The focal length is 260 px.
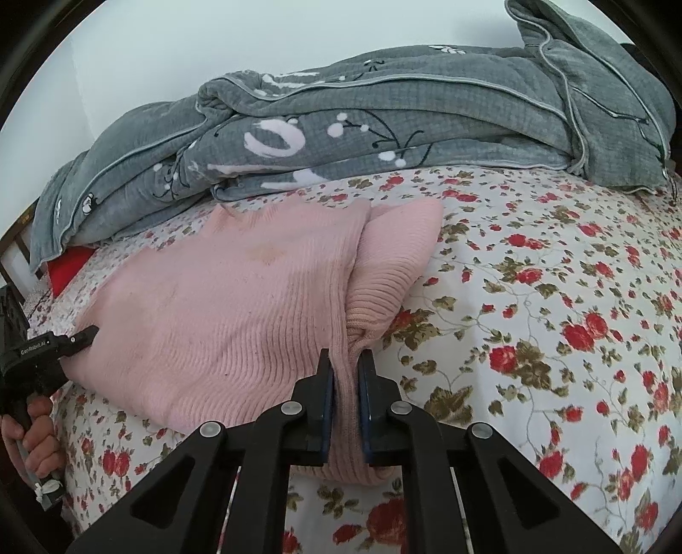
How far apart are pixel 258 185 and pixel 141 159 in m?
0.28

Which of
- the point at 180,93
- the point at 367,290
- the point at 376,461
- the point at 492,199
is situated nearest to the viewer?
the point at 376,461

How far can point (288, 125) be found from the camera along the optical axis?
31.8cm

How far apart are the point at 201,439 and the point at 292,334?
76 millimetres

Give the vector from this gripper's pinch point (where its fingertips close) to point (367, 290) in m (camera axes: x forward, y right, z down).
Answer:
(0.007, 0.010, -0.036)

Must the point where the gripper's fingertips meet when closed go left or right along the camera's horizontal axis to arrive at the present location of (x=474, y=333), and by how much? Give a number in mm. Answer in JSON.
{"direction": "right", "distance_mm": 70}

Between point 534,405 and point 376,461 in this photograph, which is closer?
point 376,461

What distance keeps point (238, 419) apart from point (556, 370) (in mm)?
157

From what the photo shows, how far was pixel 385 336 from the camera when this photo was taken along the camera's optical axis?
0.15 meters

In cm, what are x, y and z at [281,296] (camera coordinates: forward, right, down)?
(15.3, -3.8, 0.4)

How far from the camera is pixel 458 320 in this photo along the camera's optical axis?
142 millimetres

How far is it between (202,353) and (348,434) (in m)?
0.10

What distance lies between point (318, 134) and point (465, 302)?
297 millimetres

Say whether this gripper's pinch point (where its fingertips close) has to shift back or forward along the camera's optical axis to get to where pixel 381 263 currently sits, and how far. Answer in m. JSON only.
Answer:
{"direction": "forward", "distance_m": 0.021}

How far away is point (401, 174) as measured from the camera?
0.31 metres

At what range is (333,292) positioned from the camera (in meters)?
0.13

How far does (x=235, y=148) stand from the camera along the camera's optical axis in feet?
1.08

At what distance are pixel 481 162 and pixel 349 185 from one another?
0.610 ft

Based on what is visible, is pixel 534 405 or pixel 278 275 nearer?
pixel 534 405

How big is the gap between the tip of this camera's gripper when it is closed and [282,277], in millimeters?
73

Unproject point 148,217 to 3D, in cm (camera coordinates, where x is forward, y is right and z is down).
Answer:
(44.9, -44.1, -16.3)

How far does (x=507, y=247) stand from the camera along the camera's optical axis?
17.7cm

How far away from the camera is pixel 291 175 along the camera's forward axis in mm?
353

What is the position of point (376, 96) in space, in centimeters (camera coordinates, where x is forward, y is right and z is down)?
(27.6, 4.0, -25.4)

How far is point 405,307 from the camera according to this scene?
6.35 inches

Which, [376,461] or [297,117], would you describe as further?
[297,117]

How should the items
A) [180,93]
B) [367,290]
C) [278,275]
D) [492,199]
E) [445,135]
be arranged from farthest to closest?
[180,93]
[445,135]
[492,199]
[278,275]
[367,290]
